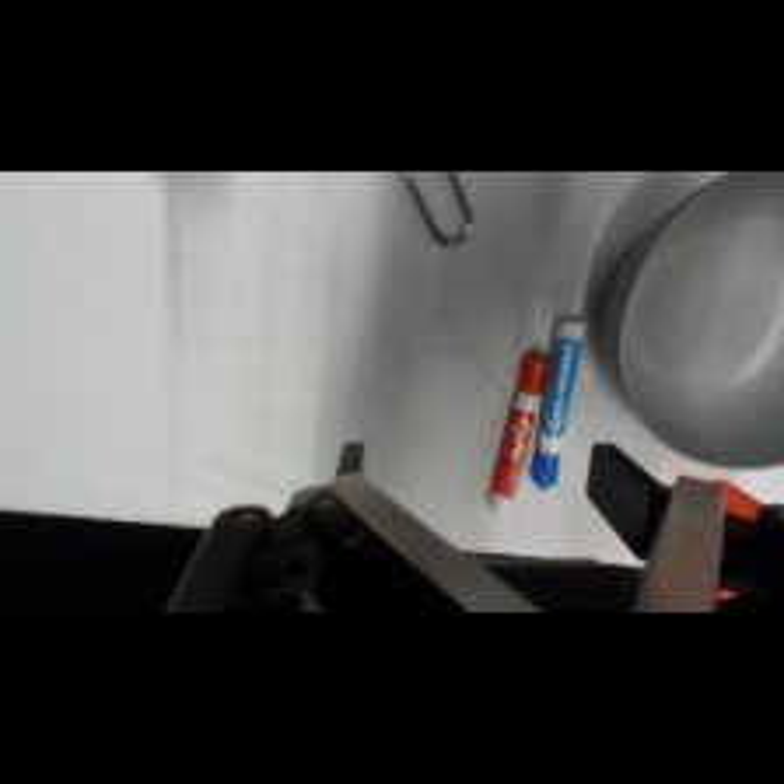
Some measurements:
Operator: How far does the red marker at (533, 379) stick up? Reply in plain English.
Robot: Its top is 1.5 cm up.
